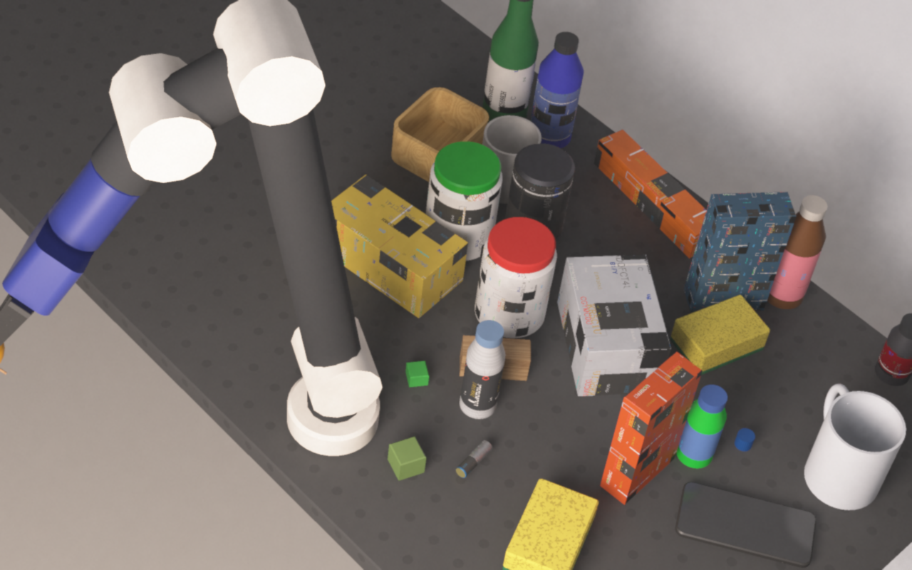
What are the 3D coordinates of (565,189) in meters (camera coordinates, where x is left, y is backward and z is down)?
(-0.133, -2.092, -0.115)

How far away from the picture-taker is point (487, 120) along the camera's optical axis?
2214mm

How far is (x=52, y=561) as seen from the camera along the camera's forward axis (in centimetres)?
282.2

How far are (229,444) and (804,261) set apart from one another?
4.220ft

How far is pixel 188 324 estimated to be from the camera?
6.621 ft

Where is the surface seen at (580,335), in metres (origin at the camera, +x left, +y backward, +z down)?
(-0.142, -1.976, 0.058)

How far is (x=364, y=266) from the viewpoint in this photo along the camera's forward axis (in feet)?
6.792

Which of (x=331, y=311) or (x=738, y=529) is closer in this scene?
(x=331, y=311)

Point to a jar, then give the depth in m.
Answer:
(516, 276), 1.963 m

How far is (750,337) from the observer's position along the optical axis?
2.035 meters

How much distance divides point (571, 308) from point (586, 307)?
36 mm

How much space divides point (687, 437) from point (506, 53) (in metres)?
0.560

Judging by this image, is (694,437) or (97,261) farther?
(97,261)

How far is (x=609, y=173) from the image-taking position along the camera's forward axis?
223.6cm

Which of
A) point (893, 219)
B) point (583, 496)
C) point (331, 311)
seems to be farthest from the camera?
point (893, 219)

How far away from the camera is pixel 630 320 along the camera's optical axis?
197.6 centimetres

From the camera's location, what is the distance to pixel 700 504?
1.906m

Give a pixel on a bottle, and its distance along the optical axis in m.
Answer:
[483,371], 1.901 m

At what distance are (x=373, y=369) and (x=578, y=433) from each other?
0.271 metres
